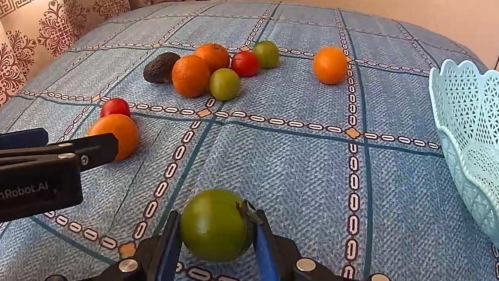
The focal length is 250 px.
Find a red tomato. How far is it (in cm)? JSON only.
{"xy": [245, 65], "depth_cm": 23.9}
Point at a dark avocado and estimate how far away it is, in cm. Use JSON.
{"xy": [159, 70], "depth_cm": 22.9}
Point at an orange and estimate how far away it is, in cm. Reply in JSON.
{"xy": [118, 124], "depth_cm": 17.9}
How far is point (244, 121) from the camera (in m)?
0.201
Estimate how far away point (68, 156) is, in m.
0.091
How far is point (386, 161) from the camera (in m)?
0.154
